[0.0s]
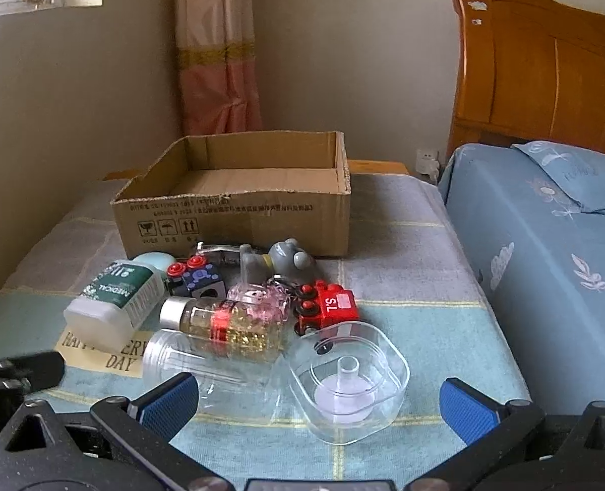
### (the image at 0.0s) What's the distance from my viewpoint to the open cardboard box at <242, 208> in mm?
363 millimeters.

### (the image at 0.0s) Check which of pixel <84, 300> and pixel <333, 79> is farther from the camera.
Pixel <333, 79>.

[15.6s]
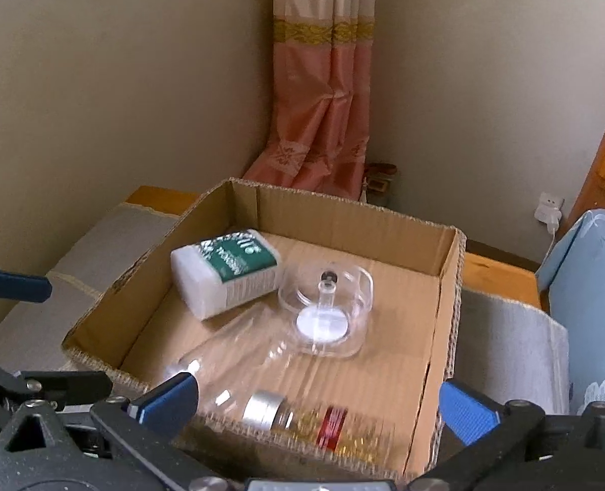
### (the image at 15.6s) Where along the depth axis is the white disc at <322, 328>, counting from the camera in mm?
302 millimeters.

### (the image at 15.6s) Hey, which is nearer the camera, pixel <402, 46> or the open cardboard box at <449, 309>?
The open cardboard box at <449, 309>.

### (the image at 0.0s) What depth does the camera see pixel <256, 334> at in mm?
270 millimeters.

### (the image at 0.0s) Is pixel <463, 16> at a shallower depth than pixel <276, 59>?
Yes.

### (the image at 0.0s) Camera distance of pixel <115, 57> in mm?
694 millimeters.

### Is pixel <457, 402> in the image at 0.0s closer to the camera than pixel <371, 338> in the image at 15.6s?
Yes.

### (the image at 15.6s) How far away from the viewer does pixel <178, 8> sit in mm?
525 millimeters.

